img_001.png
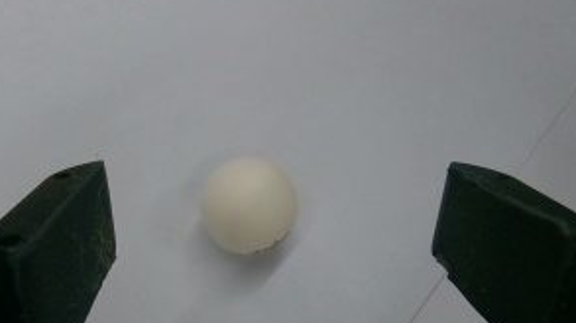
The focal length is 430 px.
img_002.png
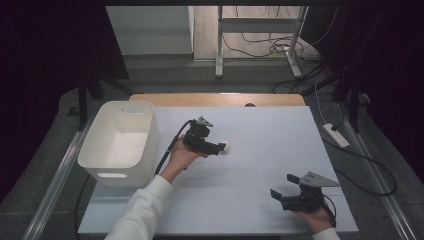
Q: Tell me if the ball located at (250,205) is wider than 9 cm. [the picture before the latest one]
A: No.
